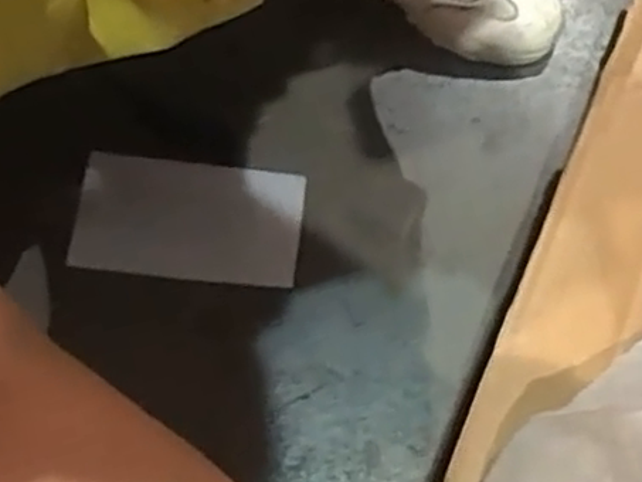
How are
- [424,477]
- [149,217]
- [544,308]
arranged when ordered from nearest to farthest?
[544,308] → [424,477] → [149,217]

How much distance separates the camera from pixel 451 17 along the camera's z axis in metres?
0.62

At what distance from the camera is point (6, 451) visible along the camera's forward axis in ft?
0.81

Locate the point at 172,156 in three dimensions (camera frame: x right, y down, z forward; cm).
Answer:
(-10.1, -5.7, 61.6)

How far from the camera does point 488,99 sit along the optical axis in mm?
639

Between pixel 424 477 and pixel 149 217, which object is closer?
pixel 424 477

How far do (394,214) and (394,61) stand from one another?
0.12 metres

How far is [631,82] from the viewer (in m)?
0.49

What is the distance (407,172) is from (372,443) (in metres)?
0.18

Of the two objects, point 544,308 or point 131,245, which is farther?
point 131,245

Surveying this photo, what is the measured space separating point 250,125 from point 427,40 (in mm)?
143

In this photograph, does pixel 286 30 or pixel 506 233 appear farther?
pixel 286 30

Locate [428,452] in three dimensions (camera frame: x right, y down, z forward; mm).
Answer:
(65, 128, 551)

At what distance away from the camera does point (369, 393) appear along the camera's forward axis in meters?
0.56

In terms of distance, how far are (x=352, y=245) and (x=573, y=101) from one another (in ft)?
0.64

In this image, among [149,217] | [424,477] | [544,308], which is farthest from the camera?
[149,217]

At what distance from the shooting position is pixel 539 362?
0.43 m

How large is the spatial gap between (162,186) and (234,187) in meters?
0.05

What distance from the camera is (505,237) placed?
0.60m

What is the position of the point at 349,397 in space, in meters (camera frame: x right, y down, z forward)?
(0.018, 0.097, 0.564)

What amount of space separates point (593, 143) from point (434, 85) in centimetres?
18.8

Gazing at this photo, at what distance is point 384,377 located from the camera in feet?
1.86

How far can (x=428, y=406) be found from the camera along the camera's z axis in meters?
0.56
